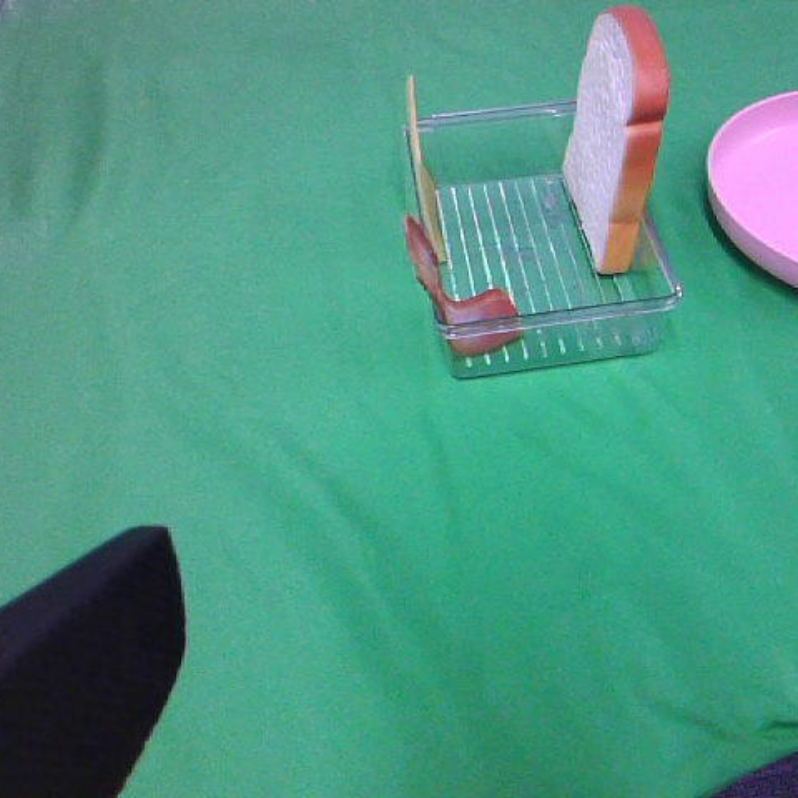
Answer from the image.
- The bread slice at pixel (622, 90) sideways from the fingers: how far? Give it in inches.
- Right 2.6 inches.
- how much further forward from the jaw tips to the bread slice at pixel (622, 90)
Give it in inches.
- 14.3 inches.
